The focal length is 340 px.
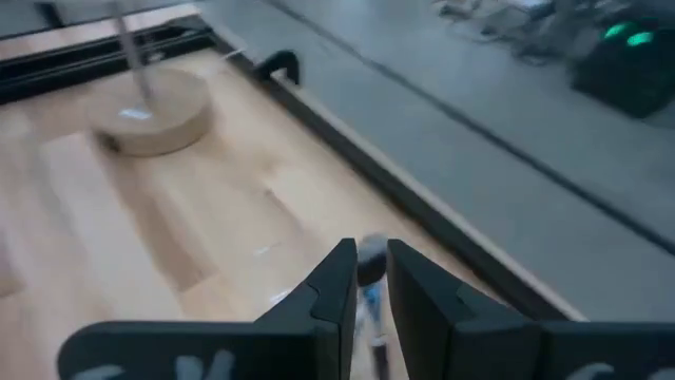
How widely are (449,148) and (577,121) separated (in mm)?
902

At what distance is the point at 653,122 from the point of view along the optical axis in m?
2.08

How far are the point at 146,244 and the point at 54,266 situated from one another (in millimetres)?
74

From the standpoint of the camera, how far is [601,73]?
6.911 feet

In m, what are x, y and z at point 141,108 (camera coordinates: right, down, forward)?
(-0.228, -0.097, 0.396)

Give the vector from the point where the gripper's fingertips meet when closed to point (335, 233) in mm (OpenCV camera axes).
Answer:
(-12, 24, 236)

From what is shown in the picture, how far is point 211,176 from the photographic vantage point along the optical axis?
381mm

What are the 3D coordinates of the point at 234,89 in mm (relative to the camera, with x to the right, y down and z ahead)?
(-148, -147, 492)

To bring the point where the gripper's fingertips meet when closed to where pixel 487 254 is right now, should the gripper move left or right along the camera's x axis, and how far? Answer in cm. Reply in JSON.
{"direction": "right", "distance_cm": 13.2}

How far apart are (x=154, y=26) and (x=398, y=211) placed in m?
0.50

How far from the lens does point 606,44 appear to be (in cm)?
202.3

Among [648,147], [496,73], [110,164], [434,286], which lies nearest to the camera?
[434,286]

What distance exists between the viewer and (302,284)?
2.89 inches

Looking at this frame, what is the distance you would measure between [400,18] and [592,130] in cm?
163.1

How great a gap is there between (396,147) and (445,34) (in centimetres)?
143.8

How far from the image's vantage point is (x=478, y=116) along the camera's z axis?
1.99 metres

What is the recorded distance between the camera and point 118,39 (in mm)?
518

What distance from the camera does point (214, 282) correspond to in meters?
0.30

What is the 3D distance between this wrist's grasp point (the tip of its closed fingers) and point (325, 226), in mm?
243

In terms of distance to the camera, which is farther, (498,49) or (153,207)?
(498,49)

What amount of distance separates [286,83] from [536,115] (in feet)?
6.64

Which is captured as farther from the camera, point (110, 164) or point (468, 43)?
point (468, 43)

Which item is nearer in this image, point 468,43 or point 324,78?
point 324,78

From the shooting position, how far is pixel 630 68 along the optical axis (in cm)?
198.4

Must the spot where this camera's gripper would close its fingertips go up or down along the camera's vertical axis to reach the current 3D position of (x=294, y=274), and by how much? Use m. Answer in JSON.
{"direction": "down", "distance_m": 0.057}

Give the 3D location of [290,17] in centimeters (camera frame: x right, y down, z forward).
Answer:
(-36.1, -133.4, 261.5)

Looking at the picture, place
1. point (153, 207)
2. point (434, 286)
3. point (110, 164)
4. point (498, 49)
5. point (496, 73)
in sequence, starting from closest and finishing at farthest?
1. point (434, 286)
2. point (153, 207)
3. point (110, 164)
4. point (496, 73)
5. point (498, 49)
